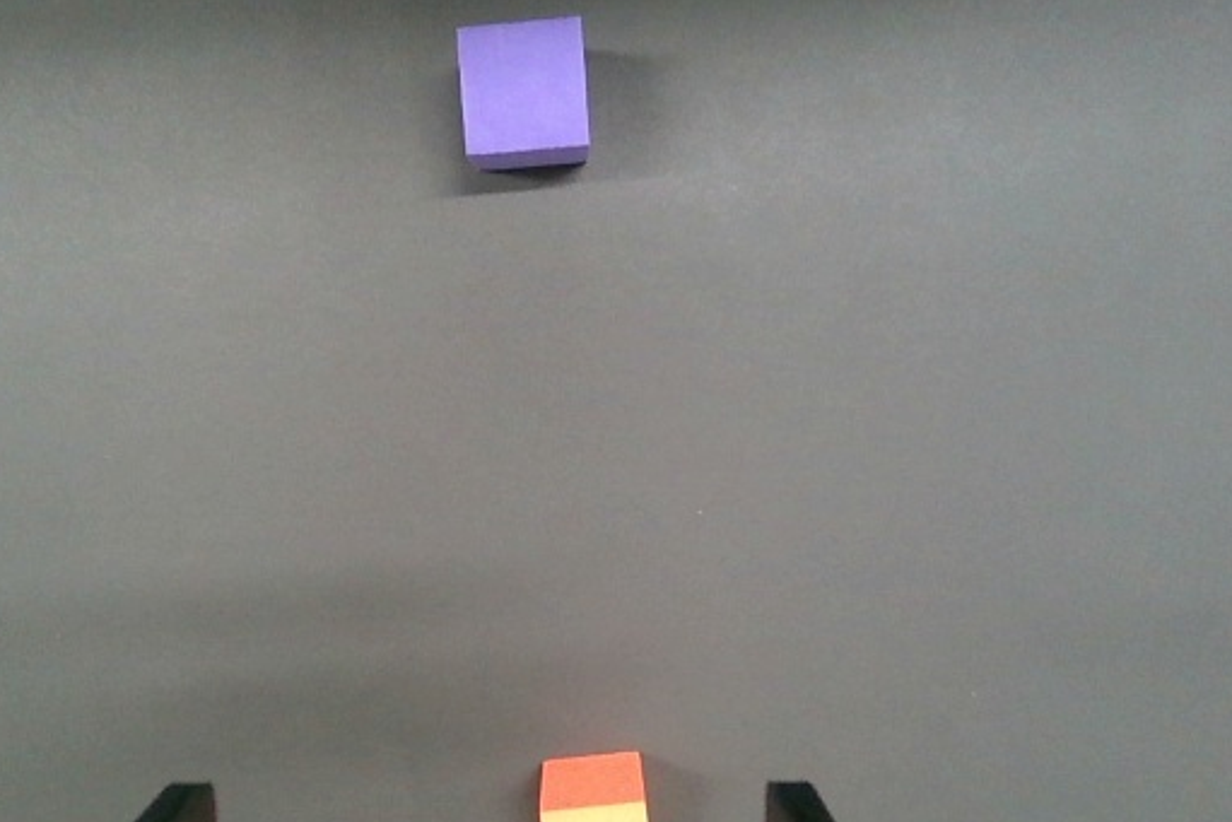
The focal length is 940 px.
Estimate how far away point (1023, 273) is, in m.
0.518
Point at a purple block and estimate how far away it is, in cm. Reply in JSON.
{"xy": [519, 71], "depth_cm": 45.3}
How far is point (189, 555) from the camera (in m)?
0.573
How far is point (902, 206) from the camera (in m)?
0.514
